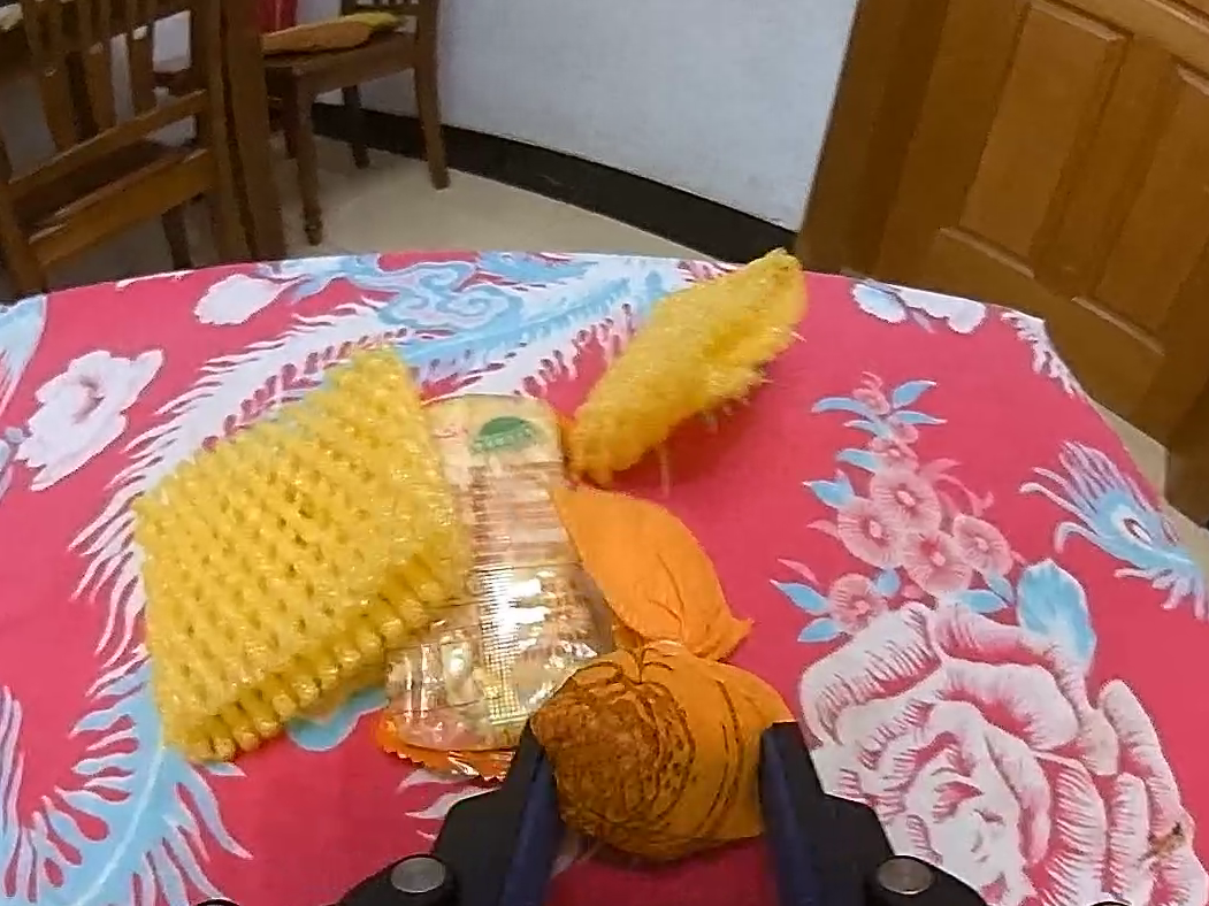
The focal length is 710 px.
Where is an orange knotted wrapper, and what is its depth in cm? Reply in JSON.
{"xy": [650, 737], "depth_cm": 10.8}
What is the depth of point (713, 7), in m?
1.063
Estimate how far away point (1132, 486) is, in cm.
23.1
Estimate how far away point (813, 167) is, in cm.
120.1
